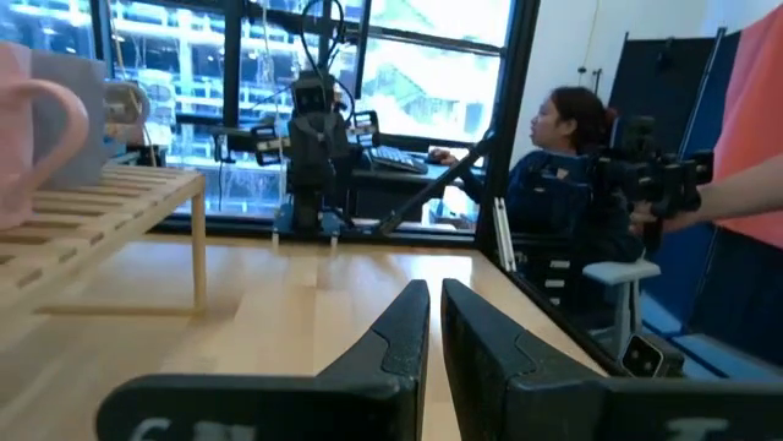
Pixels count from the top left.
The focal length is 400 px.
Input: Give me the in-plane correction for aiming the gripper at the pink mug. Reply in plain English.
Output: To face the pink mug head-on, the hand should translate 221 mm to the left and 5 mm up.
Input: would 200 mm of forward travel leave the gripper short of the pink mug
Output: no
